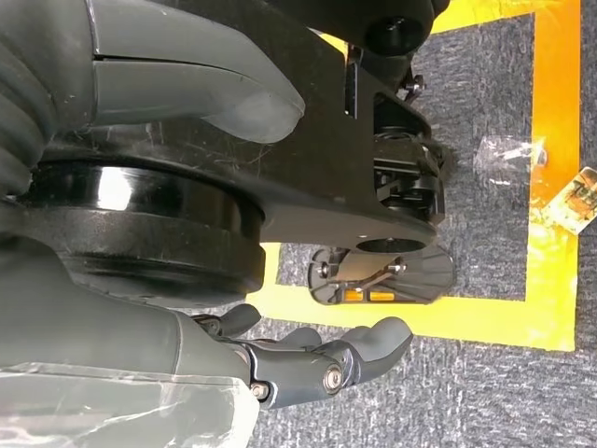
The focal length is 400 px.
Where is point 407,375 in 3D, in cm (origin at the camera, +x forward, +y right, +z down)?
(69.0, 18.8, 26.3)

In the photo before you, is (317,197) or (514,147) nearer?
(317,197)

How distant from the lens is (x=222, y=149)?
169 mm

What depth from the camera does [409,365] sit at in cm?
69.3

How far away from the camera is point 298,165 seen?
0.650ft

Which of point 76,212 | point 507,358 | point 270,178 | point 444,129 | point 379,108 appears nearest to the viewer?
point 76,212

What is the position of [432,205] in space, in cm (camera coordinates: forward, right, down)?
(28.3, 9.4, -1.3)

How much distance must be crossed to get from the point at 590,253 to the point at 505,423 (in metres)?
0.294

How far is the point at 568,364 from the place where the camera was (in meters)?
0.588

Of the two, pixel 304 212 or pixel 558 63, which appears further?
pixel 558 63

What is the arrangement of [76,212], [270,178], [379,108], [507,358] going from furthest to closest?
[507,358]
[379,108]
[270,178]
[76,212]

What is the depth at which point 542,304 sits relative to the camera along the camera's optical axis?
62.5cm

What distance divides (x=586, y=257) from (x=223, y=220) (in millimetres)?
657

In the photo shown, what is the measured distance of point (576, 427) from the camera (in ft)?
1.848

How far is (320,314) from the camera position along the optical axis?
795mm

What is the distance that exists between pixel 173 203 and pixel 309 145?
0.079m

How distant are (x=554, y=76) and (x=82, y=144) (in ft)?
2.733

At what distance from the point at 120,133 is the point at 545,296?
2.223 ft

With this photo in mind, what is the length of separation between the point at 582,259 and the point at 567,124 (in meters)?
0.241

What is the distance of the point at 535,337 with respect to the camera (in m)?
0.616

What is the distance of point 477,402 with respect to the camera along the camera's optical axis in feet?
2.061

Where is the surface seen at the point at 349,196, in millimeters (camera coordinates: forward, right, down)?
(220, 28, -15)

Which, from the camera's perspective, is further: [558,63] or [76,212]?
[558,63]
